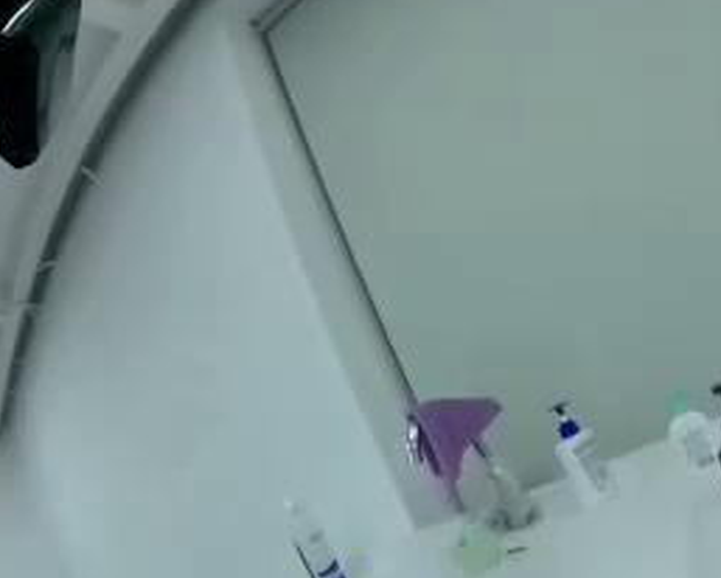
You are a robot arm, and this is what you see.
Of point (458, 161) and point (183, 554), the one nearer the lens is point (458, 161).
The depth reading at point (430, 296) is one hundred two centimetres.
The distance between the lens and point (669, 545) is twenty-nine centimetres.
